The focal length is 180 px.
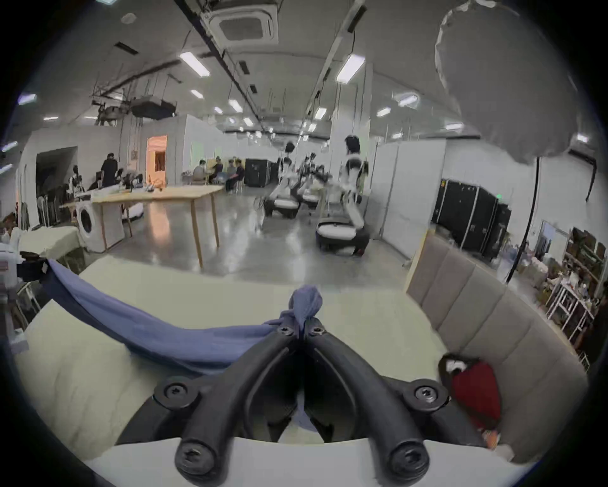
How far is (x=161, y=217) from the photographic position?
3.032 metres

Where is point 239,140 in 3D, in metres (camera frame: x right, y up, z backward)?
(-2.676, 4.272, -6.387)

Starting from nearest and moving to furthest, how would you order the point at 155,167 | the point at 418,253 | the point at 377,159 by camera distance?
the point at 418,253
the point at 377,159
the point at 155,167

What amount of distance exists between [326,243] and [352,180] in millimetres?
826

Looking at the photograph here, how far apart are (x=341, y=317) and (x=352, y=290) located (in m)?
0.201

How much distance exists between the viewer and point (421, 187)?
2024 mm

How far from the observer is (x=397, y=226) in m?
2.570

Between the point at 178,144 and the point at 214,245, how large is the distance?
5406 mm

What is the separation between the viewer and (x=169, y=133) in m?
4.453

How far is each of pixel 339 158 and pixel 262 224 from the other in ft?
10.841

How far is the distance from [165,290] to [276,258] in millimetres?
1420

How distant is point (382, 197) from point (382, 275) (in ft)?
5.665

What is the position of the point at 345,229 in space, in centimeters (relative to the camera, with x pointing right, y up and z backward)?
(51.3, 17.9, -217.3)

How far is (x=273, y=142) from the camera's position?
6.695 metres

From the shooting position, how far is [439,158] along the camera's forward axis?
163.5cm

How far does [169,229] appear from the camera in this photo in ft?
8.250

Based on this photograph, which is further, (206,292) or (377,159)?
(377,159)

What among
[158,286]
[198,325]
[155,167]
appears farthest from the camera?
[155,167]

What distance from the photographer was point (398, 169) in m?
2.465

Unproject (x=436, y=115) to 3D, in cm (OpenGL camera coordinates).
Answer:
(533.4, 517.2, -466.5)

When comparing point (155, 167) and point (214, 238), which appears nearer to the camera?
point (214, 238)

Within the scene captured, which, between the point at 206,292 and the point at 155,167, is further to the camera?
the point at 155,167

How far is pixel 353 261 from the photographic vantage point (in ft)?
6.969
